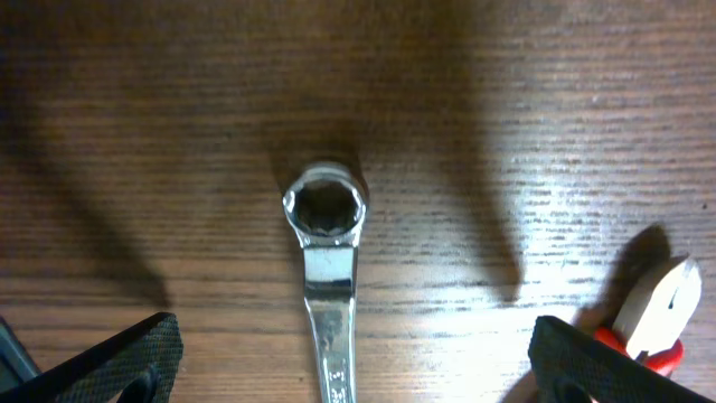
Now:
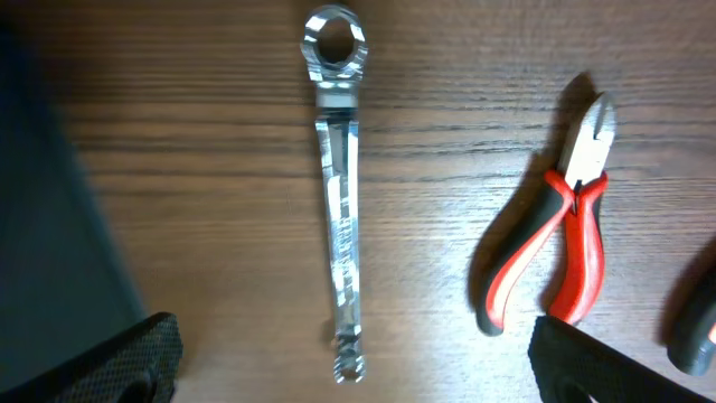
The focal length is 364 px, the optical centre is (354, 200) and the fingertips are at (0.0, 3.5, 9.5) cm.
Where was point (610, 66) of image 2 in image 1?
[692, 217]
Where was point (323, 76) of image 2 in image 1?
[314, 245]
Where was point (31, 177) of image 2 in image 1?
out of view
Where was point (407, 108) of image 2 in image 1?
[419, 263]
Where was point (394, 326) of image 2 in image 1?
out of view
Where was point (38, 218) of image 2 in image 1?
out of view
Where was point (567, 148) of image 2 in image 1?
[630, 310]
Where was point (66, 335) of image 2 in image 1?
out of view
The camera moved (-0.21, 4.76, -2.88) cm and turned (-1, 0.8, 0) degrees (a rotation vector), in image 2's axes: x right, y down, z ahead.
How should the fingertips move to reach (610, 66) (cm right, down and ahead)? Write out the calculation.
Same point in image 1: (692, 217)
Lens distortion: small
Without the rotation = (692, 217) rotated by (1, -0.8, 0) degrees = (682, 210)
Disparity in y = 210 − 66 = 144 px
Pixels from centre = 210 − 200 = 10 px
Depth = (focal length × move down − pixels from centre × move ahead) ÷ disparity = (364 × 4.76 − 10 × (-2.88)) ÷ 144 = (1732.64 − (-28.8)) ÷ 144 = 1761.44 ÷ 144 = 12.2 cm
Right of the camera = (x − centre x) × depth ÷ focal length = (610 − 354) × 12.2 ÷ 364 = 8.6 cm
Down from the camera = (y − centre y) × depth ÷ focal length = (66 − 200) × 12.2 ÷ 364 = -4.5 cm
Offset = (right, down, depth) − fingertips = (8.6, -4.5, 12.2) − (0.0, 3.5, 9.5) = (8.6, -8.0, 2.7) cm
Would the fingertips close on that exact spot? no
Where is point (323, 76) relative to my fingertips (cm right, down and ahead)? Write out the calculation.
Same point in image 1: (314, 245)
Lens distortion: small
Without the rotation = (314, 245) rotated by (1, -0.8, 0) degrees = (309, 239)
Disparity in y = 239 − 76 = 163 px
Pixels from centre = 239 − 200 = 39 px
Depth = (focal length × move down − pixels from centre × move ahead) ÷ disparity = (364 × 4.76 − 39 × (-2.88)) ÷ 163 = (1732.64 − (-112.32)) ÷ 163 = 1844.96 ÷ 163 = 11.3 cm
Right of the camera = (x − centre x) × depth ÷ focal length = (323 − 354) × 11.3 ÷ 364 = -1.0 cm
Down from the camera = (y − centre y) × depth ÷ focal length = (76 − 200) × 11.3 ÷ 364 = -3.8 cm
Offset = (right, down, depth) − fingertips = (-1.0, -3.8, 11.3) − (0.0, 3.5, 9.5) = (-1.0, -7.3, 1.8) cm
Would the fingertips close on that exact spot? no
